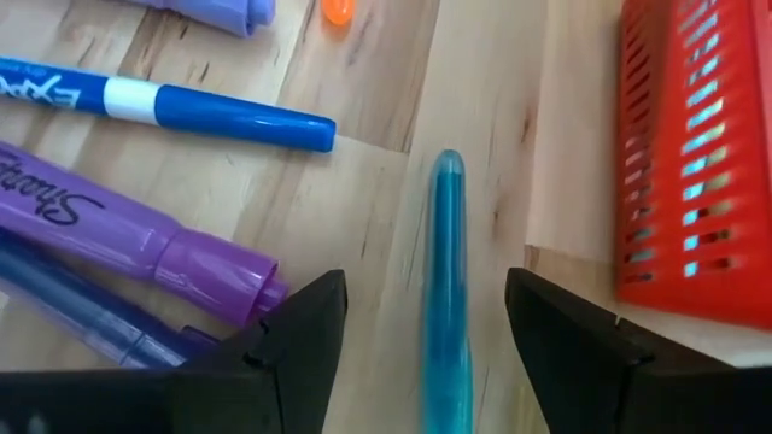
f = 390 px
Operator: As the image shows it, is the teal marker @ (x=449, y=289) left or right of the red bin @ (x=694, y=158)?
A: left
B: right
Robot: A
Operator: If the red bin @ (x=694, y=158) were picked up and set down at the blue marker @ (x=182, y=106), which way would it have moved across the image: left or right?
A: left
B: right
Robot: A
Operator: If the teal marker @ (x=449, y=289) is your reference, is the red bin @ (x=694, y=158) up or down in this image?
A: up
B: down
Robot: A
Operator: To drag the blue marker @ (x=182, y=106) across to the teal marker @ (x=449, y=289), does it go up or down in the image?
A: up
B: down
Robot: B
